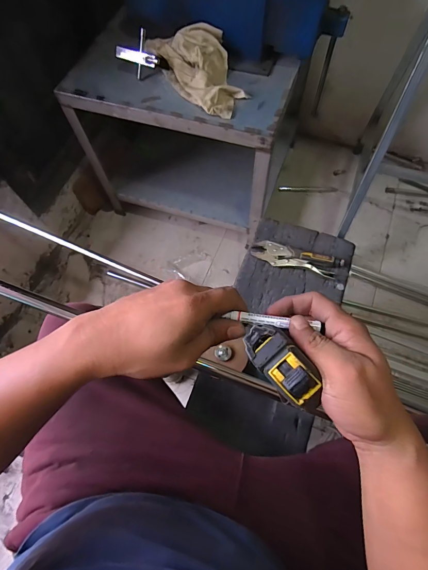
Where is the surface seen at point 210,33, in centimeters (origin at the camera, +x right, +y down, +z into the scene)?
(-0.8, -62.7, 80.7)

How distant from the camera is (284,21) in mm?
759

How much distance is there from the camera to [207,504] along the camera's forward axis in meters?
0.439

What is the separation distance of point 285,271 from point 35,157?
3.199 feet

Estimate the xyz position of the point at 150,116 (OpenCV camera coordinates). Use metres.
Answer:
(-0.162, -0.433, 0.829)

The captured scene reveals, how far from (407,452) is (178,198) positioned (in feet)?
3.540

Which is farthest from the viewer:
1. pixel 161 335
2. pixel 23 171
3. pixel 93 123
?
pixel 93 123

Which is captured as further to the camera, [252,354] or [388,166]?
[388,166]

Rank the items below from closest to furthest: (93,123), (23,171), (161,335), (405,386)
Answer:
(161,335) < (405,386) < (23,171) < (93,123)

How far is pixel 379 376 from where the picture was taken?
0.256 metres

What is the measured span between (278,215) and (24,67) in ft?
3.195

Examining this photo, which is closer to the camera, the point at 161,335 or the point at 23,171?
the point at 161,335

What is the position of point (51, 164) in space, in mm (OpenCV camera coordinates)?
(-604, -447, 1200)

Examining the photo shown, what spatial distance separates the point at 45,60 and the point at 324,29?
0.845 m

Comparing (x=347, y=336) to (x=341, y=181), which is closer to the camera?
(x=347, y=336)

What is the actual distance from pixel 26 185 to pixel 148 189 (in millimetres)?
426

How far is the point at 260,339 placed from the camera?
0.280 metres

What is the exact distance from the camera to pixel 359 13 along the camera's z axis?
1040 mm

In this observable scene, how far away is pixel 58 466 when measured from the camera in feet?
1.516

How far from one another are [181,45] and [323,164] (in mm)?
841

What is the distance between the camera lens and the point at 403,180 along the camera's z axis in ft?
4.413

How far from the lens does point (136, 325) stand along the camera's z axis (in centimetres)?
27.8

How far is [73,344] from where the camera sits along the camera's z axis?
0.909 feet
